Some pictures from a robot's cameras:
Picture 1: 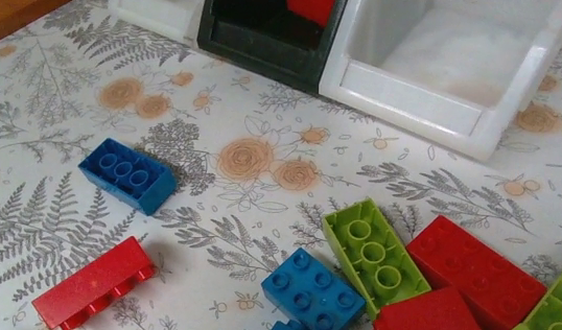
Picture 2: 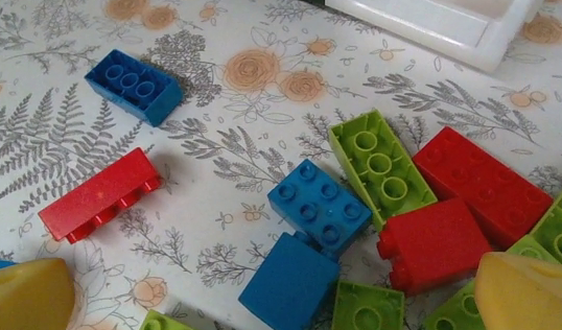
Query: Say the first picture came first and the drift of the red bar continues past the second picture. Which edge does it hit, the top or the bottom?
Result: the top
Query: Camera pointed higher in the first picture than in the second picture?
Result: yes
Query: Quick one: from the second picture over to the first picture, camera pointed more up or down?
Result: up
